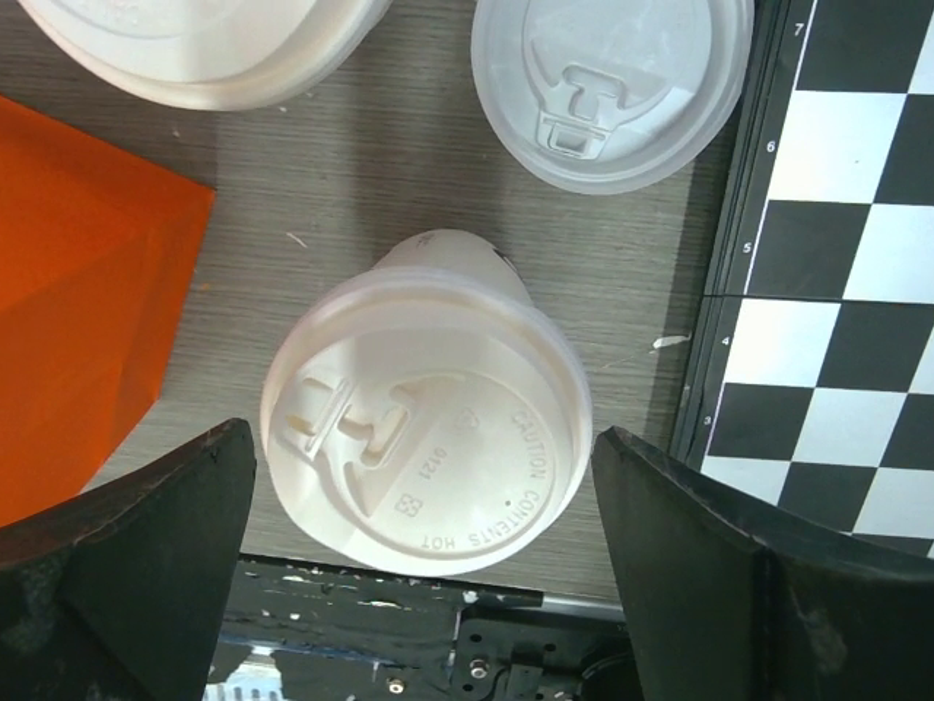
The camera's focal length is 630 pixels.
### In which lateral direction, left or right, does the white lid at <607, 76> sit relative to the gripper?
Right

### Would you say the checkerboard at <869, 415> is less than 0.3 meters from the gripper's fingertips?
Yes

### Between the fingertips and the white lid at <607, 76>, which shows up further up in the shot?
The white lid at <607, 76>

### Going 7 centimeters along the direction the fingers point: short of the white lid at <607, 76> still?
Yes

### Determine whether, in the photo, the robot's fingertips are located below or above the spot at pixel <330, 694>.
Above

